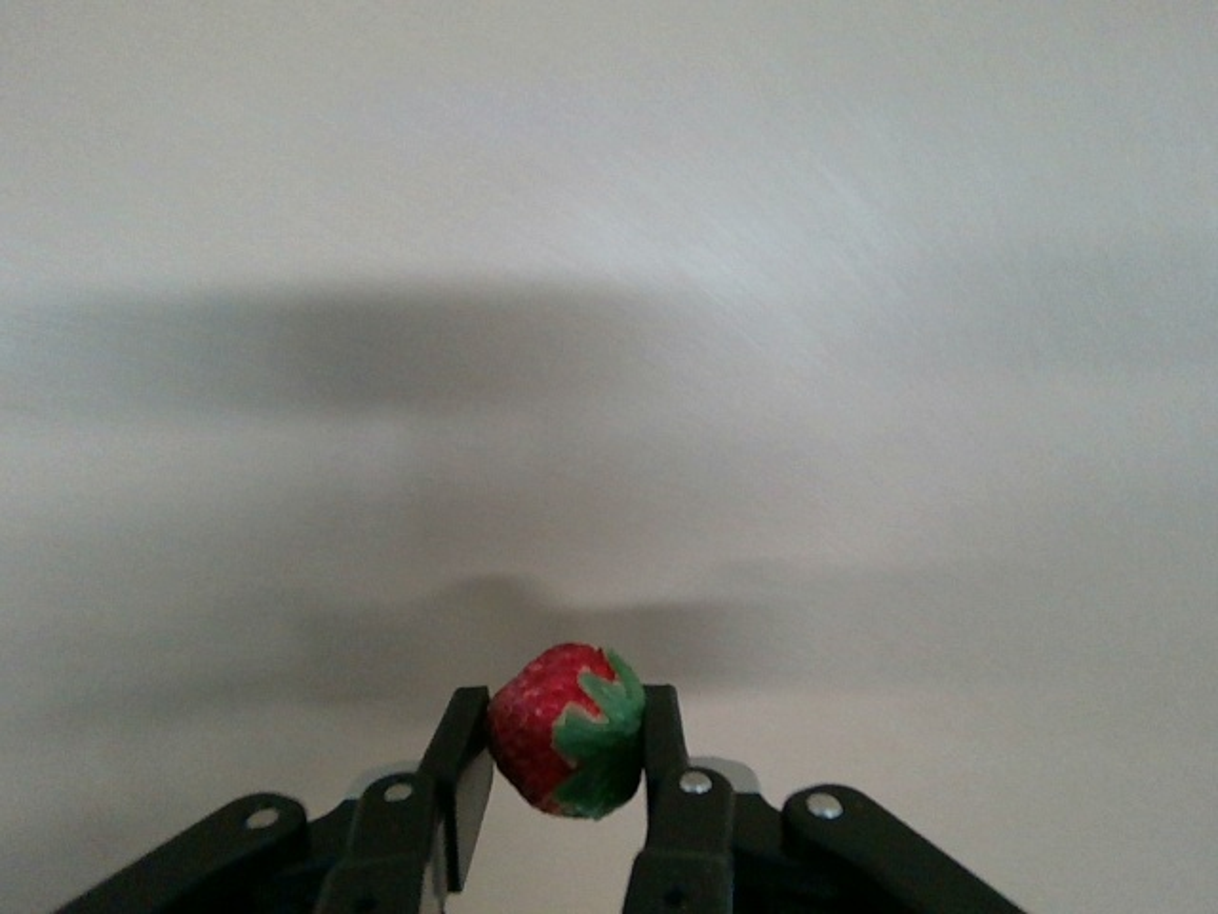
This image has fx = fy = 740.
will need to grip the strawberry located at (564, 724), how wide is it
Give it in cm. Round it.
3

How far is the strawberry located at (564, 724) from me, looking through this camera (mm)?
136

